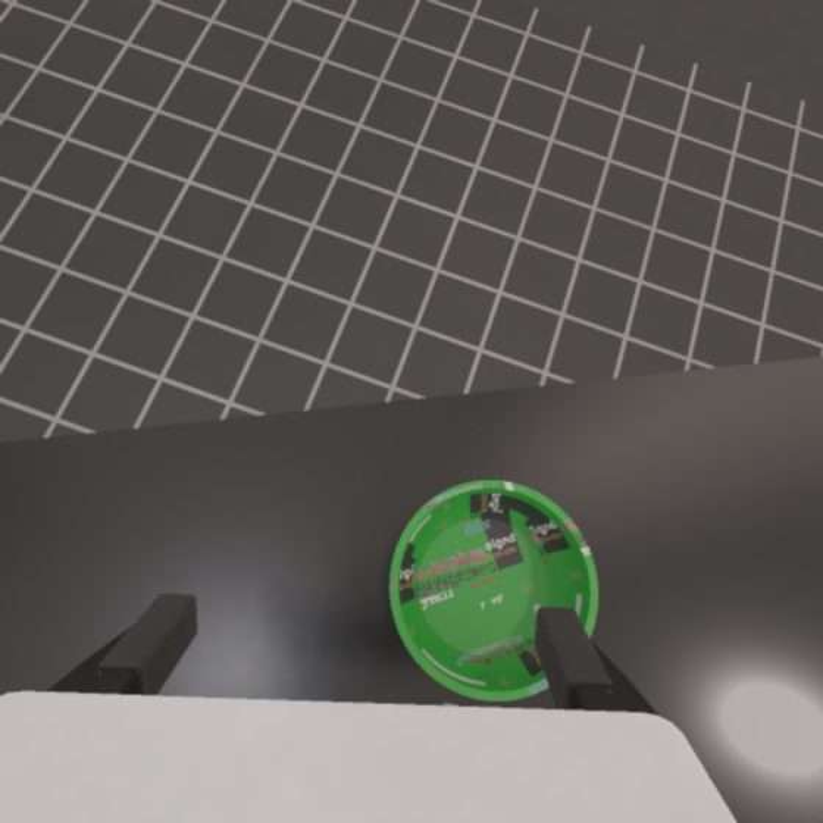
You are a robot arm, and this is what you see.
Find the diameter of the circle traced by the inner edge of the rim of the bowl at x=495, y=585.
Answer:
8.0 cm
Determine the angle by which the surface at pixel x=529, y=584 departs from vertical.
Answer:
90°
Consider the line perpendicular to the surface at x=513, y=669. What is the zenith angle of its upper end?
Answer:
57°
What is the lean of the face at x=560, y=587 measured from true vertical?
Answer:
39°
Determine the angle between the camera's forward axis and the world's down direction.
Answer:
17°
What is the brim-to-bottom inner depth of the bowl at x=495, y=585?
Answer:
2.3 cm
